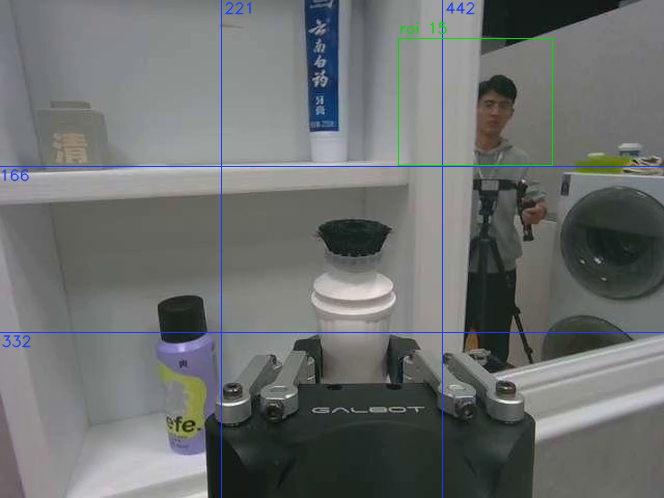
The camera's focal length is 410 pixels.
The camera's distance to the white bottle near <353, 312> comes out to 19.0 cm.
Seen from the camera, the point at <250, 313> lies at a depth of 39.2 cm.
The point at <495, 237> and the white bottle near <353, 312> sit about 200.7 cm from each other.
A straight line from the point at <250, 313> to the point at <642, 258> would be 144.8 cm long.
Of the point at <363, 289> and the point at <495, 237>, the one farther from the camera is the point at <495, 237>.
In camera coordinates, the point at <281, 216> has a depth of 38.2 cm.
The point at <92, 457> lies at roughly 32.4 cm from the camera.
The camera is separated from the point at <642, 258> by 133.5 cm.
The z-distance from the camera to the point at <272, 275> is 39.2 cm.
